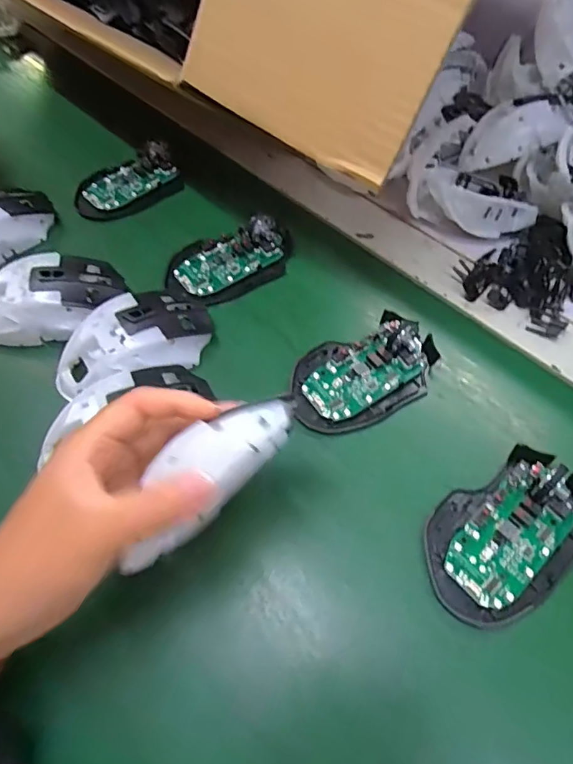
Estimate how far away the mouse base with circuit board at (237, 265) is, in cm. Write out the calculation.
Endpoints: (167, 291), (289, 235)
Real size ≈ 11.2 cm
Apparent size = sqrt((289 - 167)^2 + (291 - 235)^2) = 134 px
Focal length ≈ 490 px
Distance from the camera = focal length * real size / apparent size = 490 * 11.2 / 134 = 41.0 cm
